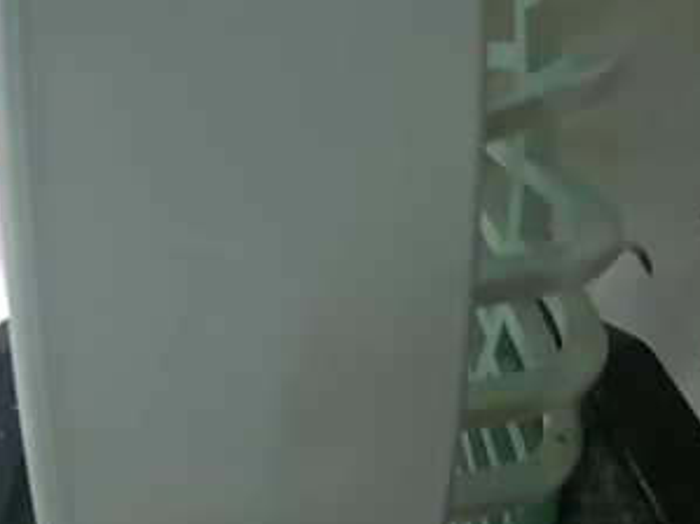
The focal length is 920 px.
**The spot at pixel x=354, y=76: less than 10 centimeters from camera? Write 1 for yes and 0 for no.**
1

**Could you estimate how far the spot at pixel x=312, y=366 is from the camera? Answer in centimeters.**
approximately 5.8 centimeters

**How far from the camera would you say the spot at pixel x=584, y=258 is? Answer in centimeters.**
approximately 6.9 centimeters

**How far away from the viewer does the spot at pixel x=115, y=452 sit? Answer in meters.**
approximately 0.057 meters

